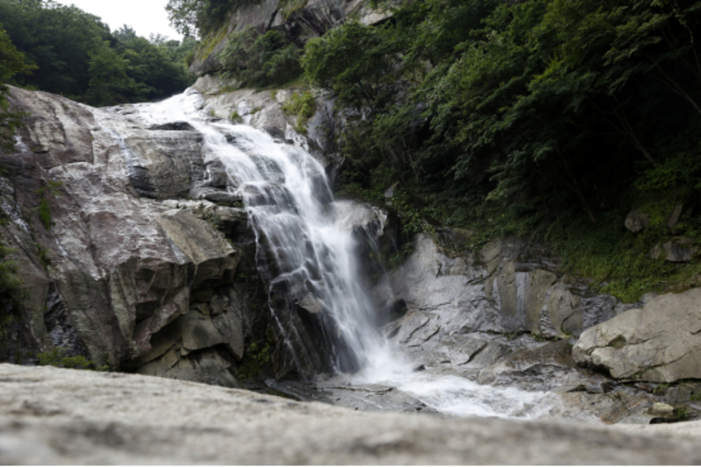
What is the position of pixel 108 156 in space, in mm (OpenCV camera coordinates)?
(-7455, -2377, 11594)

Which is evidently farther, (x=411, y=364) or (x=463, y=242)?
(x=463, y=242)

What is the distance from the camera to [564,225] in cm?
1155

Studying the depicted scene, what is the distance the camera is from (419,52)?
588 inches

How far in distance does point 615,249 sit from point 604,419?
17.5ft

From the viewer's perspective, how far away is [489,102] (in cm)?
1020

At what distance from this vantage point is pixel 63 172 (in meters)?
9.88

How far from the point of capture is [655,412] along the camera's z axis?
5.98 metres

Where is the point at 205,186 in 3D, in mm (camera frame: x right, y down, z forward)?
(-4832, -1581, 12570)

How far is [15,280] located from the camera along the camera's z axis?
635cm

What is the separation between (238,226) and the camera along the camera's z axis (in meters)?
11.0

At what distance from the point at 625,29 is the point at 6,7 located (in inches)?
1212

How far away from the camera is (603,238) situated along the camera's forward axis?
10398 mm

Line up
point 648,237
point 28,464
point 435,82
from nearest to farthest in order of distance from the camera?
point 28,464 → point 648,237 → point 435,82

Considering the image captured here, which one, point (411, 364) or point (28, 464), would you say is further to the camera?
point (411, 364)

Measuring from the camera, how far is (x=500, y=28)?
11.3 m

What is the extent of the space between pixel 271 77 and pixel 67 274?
1871 cm

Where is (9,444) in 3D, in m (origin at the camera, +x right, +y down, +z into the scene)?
(-1.01, 0.63, 1.11)

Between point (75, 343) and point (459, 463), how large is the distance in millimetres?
7990

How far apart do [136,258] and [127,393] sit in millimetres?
7092

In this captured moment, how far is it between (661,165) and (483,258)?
5.25m

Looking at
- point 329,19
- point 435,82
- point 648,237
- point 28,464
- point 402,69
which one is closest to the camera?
point 28,464

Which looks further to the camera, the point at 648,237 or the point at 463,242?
the point at 463,242
